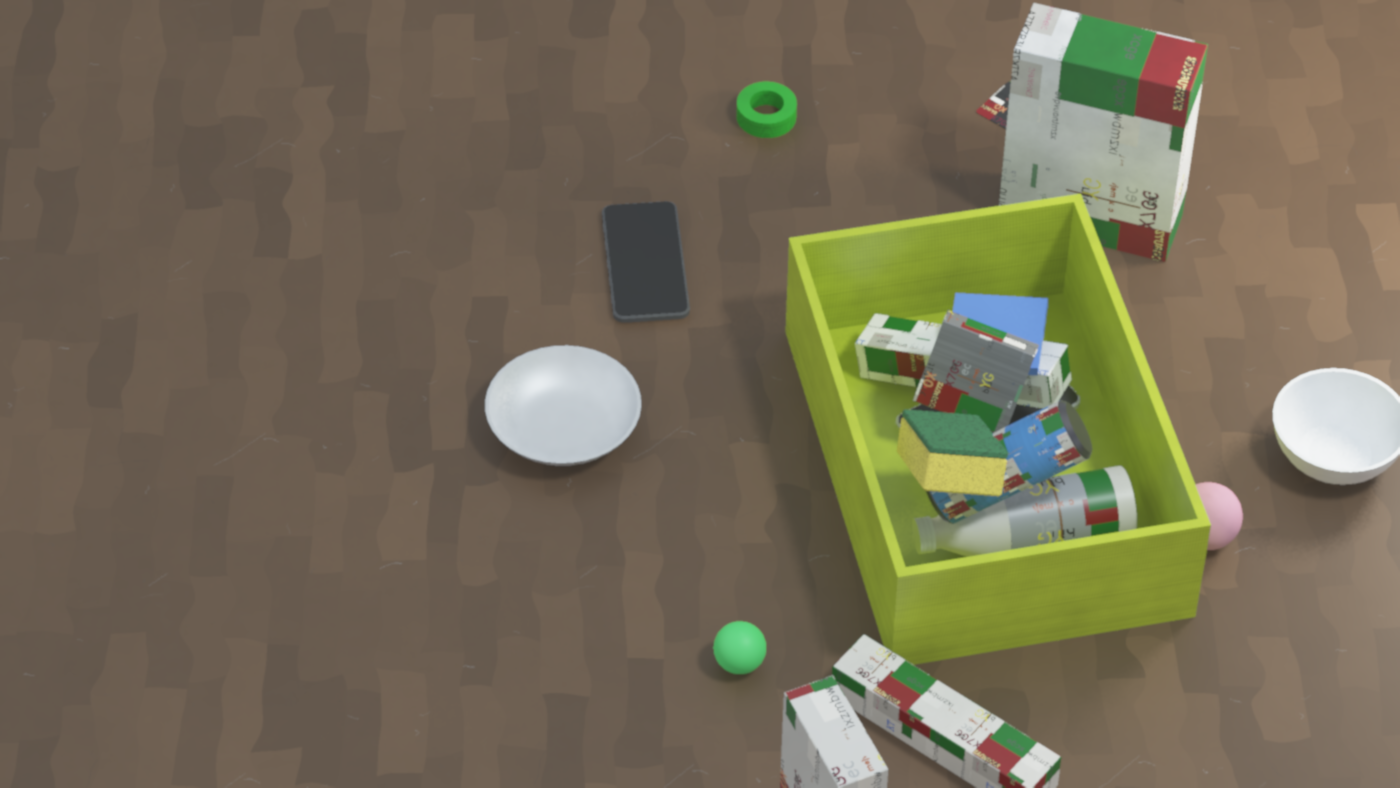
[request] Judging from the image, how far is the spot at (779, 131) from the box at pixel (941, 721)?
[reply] I'd say 0.71 metres.
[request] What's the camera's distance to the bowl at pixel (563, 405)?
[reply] Its depth is about 3.32 metres.
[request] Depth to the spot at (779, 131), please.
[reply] Depth: 3.55 metres.
